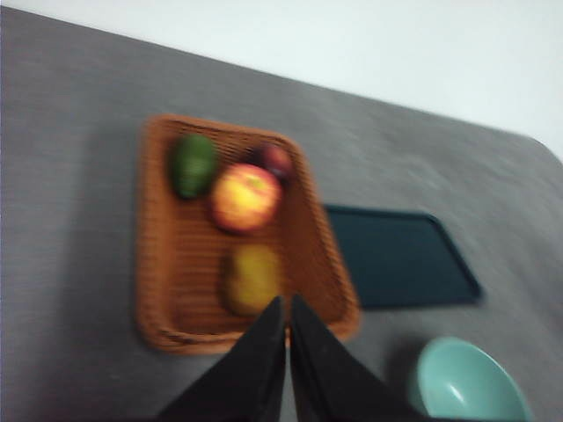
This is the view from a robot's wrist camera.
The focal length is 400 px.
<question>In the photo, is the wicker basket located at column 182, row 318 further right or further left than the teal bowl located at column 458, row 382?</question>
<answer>left</answer>
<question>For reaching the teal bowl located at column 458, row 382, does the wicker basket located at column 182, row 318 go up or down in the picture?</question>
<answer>down</answer>
